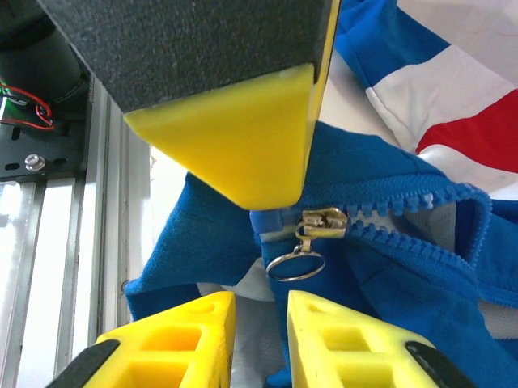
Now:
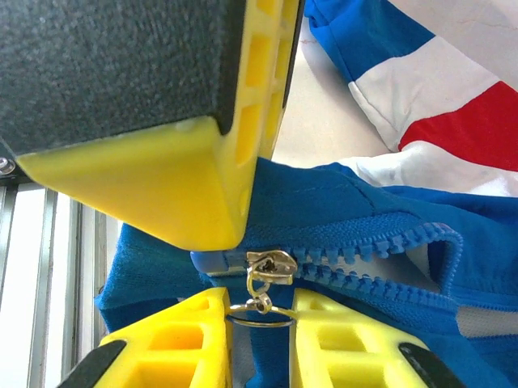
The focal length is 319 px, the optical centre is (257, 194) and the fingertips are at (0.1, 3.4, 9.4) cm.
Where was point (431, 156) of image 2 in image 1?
[450, 159]
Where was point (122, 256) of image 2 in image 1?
[172, 229]
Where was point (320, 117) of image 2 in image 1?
[339, 121]
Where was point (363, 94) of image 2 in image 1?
[381, 100]
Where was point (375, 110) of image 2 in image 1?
[392, 115]
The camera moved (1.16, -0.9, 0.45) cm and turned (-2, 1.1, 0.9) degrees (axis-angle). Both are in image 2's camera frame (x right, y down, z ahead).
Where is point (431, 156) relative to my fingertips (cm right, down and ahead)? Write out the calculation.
Match in image 1: (450, 159)
Lens distortion: small
With the camera's turn undone = (450, 159) rotated by (2, -1.1, -0.9) degrees = (442, 145)
Disparity in x = 442 - 431 = 11 px
Pixels from centre = 442 - 257 = 185 px
Depth = (focal length * move right - pixels from centre * move ahead) / disparity = (319 * 1.16 - 185 * 0.45) / 11 = (370.04 - 83.25) / 11 = 286.79 / 11 = 26.1 cm
Right of the camera ≈ 14.4 cm
Down from the camera ≈ -3.1 cm
Offset = (right, down, depth) - fingertips = (14.4, -3.1, 26.1) - (0.1, 3.4, 9.4) = (14.3, -6.5, 16.7) cm
If I closed now, would that point be between the fingertips? no
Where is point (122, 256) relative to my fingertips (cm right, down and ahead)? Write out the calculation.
Match in image 1: (172, 229)
Lens distortion: small
With the camera's turn undone = (172, 229) rotated by (2, -1.1, -0.9) degrees = (166, 219)
Disparity in x = 166 - 122 = 44 px
Pixels from centre = 166 - 257 = -91 px
Depth = (focal length * move right - pixels from centre * move ahead) / disparity = (319 * 1.16 - (-91) * 0.45) / 44 = (370.04 - (-40.95)) / 44 = 410.99 / 44 = 9.3 cm
Right of the camera = (x - centre x) * depth / focal length = (122 - 257) * 9.3 / 319 = -3.9 cm
Down from the camera = (y - centre y) * depth / focal length = (256 - 194) * 9.3 / 319 = 1.8 cm
Offset = (right, down, depth) - fingertips = (-3.9, 1.8, 9.3) - (0.1, 3.4, 9.4) = (-4.0, -1.6, -0.1) cm
If I closed now, would that point be between the fingertips? maybe
